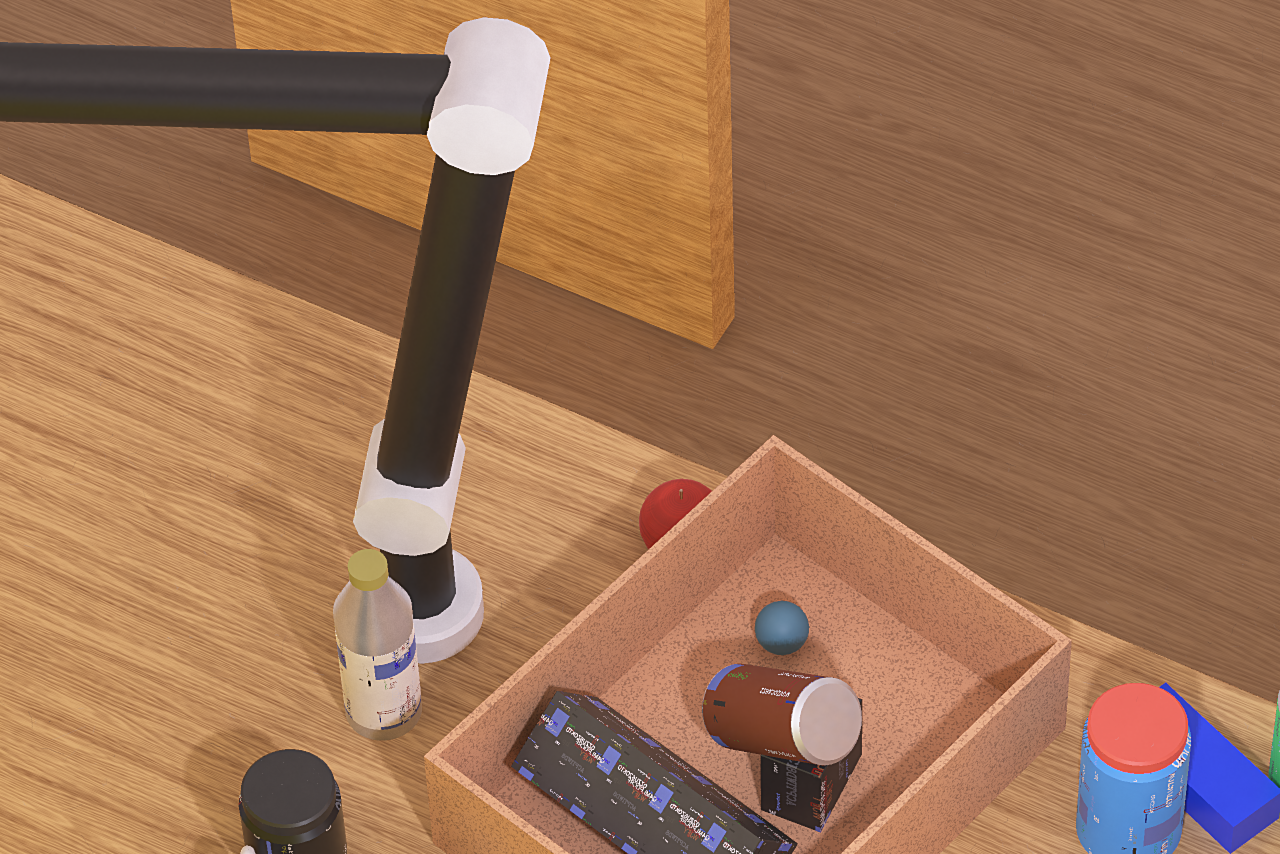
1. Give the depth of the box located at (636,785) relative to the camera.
Roughly 3.97 m from the viewpoint.
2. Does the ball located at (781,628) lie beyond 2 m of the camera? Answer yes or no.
yes
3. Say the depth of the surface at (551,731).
It's roughly 4.01 m from the lens.
